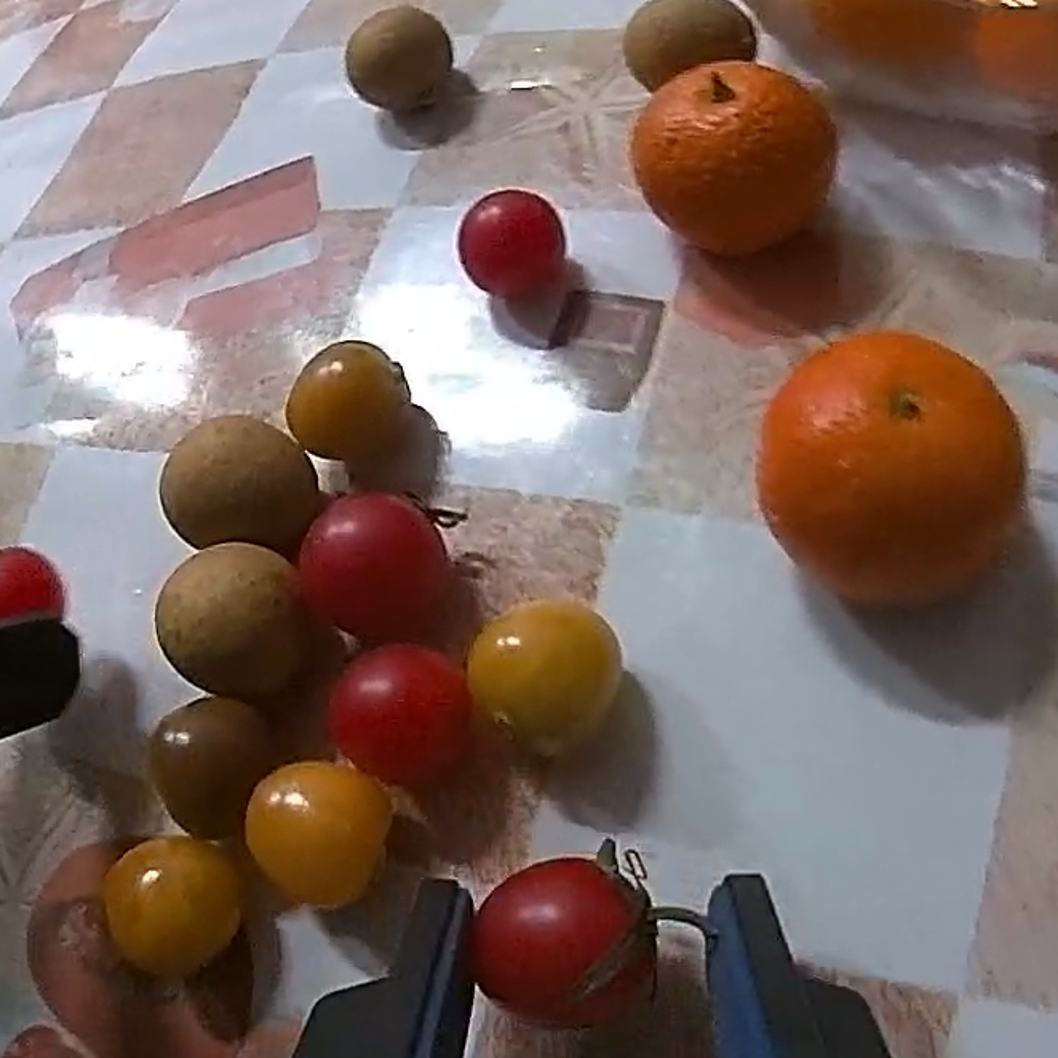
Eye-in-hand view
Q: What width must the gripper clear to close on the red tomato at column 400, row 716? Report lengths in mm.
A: 21
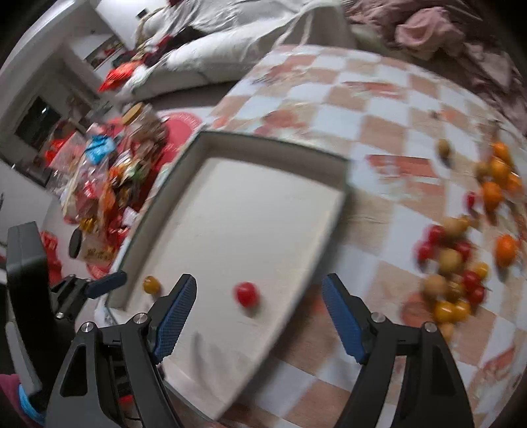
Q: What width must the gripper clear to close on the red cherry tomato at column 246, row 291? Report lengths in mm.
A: 20
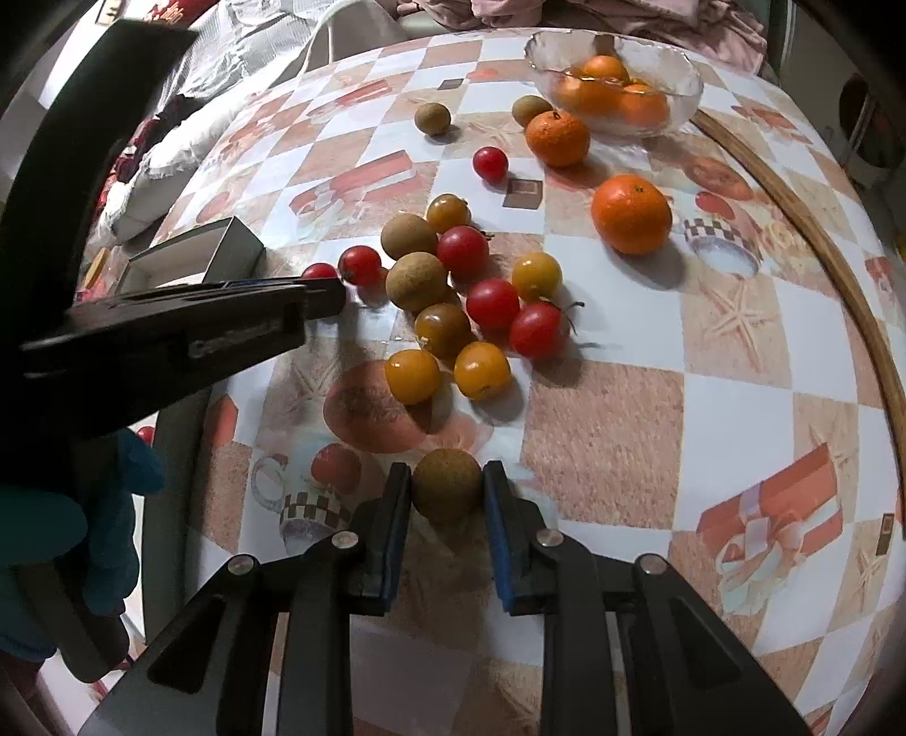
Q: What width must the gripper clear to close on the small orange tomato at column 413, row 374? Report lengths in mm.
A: 20
